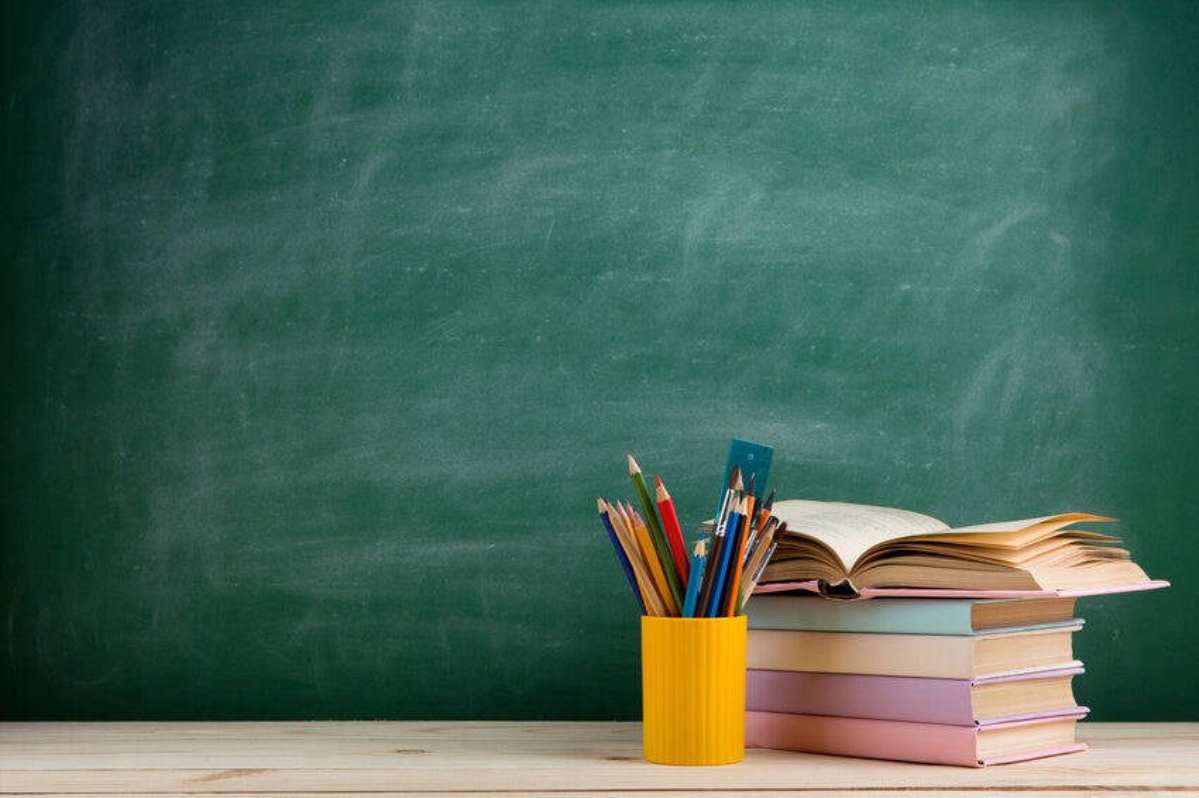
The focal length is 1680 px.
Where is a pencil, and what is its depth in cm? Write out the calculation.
Location: (656, 533)
Edges: (629, 454), (682, 605)
Span in pixels = sqrt((682 - 629)^2 + (605 - 454)^2) = 160 px
True span: about 10.6 cm
Distance = focal length * true span / span in pixels = 1680 * 10.6 / 160 = 111.3 cm
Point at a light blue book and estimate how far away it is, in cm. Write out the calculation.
Location: (909, 614)
Edges: (745, 614), (1081, 622)
Span in pixels = sqrt((1081 - 745)^2 + (622 - 614)^2) = 336 px
True span: about 22.4 cm
Distance = focal length * true span / span in pixels = 1680 * 22.4 / 336 = 112.0 cm
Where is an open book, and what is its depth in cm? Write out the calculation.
Location: (940, 551)
Edges: (779, 543), (1143, 571)
Span in pixels = sqrt((1143 - 779)^2 + (571 - 543)^2) = 365 px
True span: about 24.3 cm
Distance = focal length * true span / span in pixels = 1680 * 24.3 / 365 = 111.8 cm
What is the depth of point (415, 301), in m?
1.39
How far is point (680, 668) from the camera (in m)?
1.09
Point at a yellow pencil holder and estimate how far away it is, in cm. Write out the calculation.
Location: (693, 690)
Edges: (691, 618), (694, 763)
Span in pixels = sqrt((694 - 691)^2 + (763 - 618)^2) = 145 px
True span: about 9.5 cm
Distance = focal length * true span / span in pixels = 1680 * 9.5 / 145 = 110.1 cm
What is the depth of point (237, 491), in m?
1.38
